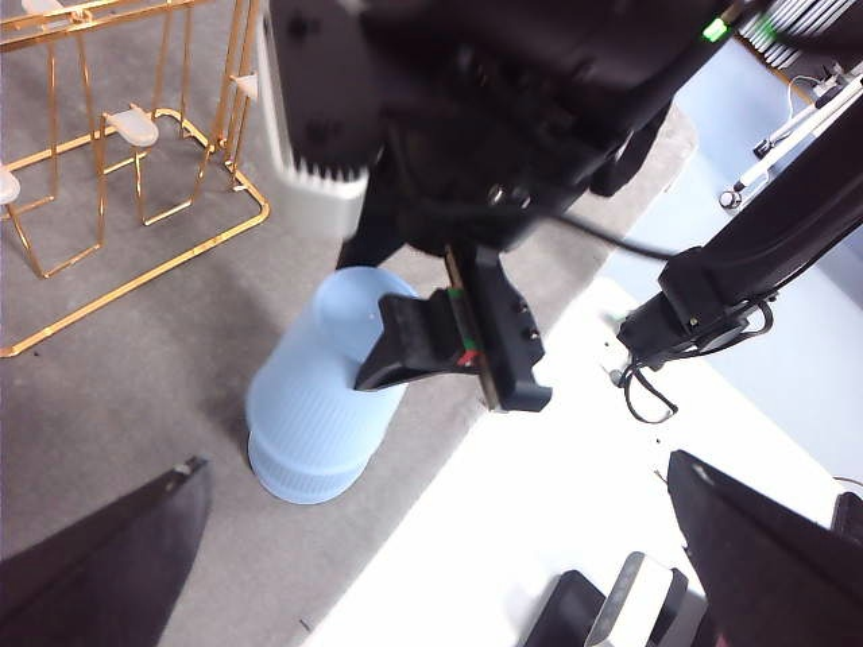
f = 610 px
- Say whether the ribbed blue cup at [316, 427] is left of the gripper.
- yes
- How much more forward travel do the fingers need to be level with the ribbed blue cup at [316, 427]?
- 0.192 m ahead.
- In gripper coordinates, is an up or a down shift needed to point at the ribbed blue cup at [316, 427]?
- It's down in the gripper's frame.
